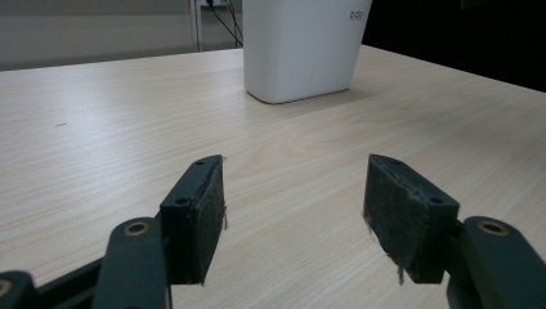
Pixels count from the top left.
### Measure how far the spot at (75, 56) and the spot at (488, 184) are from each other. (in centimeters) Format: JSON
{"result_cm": 146.7}

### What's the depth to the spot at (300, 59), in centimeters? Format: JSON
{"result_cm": 30.0}

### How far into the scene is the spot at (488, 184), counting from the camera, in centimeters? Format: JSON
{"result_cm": 21.4}

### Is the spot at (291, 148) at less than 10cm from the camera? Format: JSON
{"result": false}

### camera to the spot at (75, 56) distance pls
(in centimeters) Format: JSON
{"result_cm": 118.1}

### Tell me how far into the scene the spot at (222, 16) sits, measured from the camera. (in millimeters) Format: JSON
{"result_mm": 1542}

